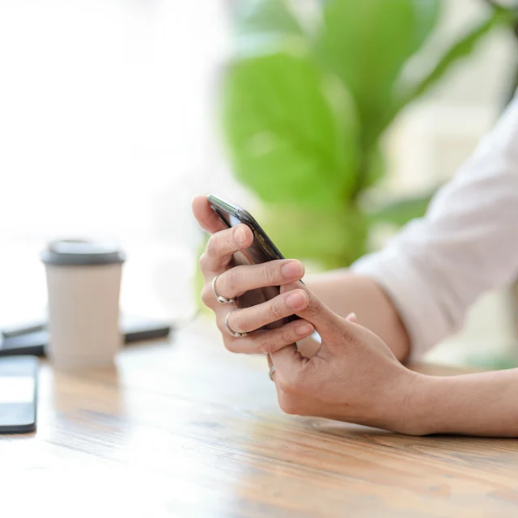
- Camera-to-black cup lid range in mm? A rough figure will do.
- 1113 mm
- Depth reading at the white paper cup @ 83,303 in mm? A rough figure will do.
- 1119 mm
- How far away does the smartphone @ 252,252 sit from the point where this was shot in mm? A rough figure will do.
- 933 mm
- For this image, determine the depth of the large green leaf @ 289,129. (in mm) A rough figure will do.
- 2094 mm
